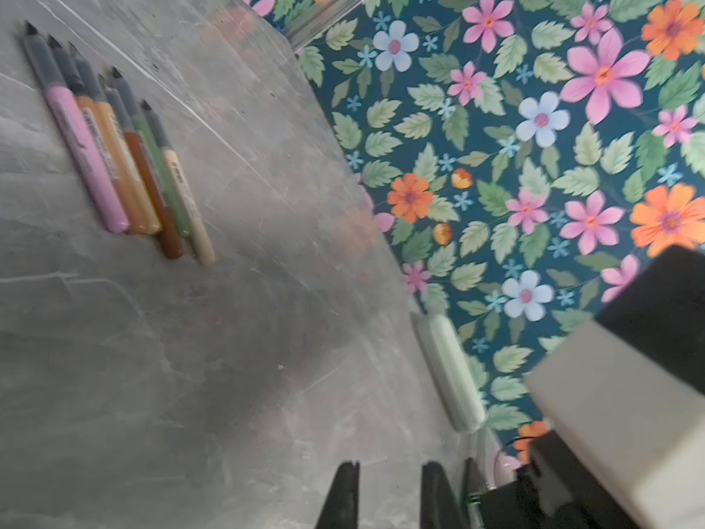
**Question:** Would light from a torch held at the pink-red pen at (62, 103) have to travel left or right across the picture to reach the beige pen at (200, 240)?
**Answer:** Right

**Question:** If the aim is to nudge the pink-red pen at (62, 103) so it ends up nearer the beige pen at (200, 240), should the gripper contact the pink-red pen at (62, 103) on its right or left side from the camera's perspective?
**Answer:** Left

